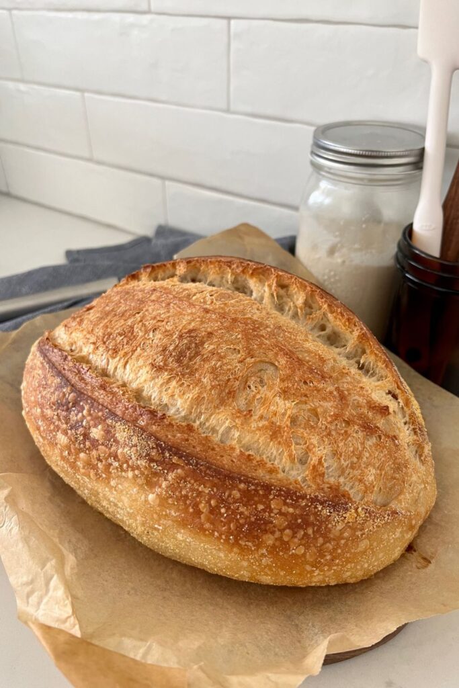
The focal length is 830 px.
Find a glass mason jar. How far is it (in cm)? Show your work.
Location: (360, 210)
Edge pixels: (349, 308), (368, 121)
Apparent span = √((368 − 349)² + (308 − 121)²) = 188 px
Actual span ≈ 14.2 cm
Distance from the camera = focal length × actual span ÷ apparent span = 830 × 14.2 ÷ 188 = 62.7 cm
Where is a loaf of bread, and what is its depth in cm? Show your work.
Location: (232, 422)
Edge pixels: (39, 340), (429, 508)
Apparent span = √((429 − 39)² + (508 − 340)²) = 425 px
Actual span ≈ 25.8 cm
Distance from the camera = focal length × actual span ÷ apparent span = 830 × 25.8 ÷ 425 = 50.4 cm
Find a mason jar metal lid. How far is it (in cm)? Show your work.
Location: (369, 146)
Edge pixels: (312, 145), (423, 149)
Apparent span = √((423 − 312)² + (149 − 145)²) = 111 px
Actual span ≈ 8.0 cm
Distance from the camera = focal length × actual span ÷ apparent span = 830 × 8.0 ÷ 111 = 59.8 cm
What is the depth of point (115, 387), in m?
0.521
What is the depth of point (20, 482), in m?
0.532
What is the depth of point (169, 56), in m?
0.758
